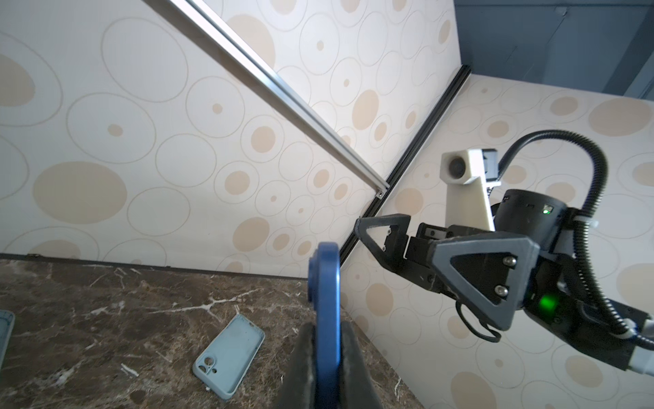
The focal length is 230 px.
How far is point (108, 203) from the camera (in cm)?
39.8
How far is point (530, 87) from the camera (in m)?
0.715
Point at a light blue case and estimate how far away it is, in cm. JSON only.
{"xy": [221, 365], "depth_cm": 37.3}
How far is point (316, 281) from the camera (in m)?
0.081
